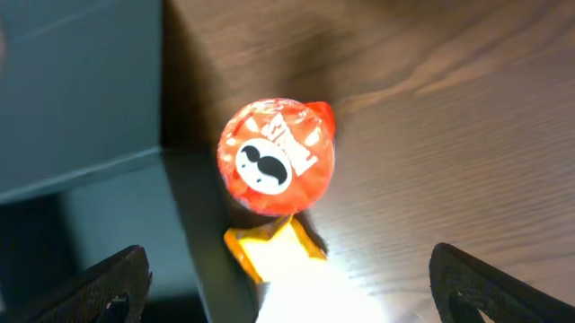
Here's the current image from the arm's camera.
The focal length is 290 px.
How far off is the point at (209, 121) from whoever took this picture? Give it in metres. About 0.285 metres
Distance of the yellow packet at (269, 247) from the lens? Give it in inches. About 10.4 inches
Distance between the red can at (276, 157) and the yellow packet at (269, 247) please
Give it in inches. About 4.6 inches
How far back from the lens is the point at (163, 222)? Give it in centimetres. About 30.2 centimetres
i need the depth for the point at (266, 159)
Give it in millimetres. About 180 millimetres
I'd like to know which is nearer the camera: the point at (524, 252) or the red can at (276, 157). The red can at (276, 157)
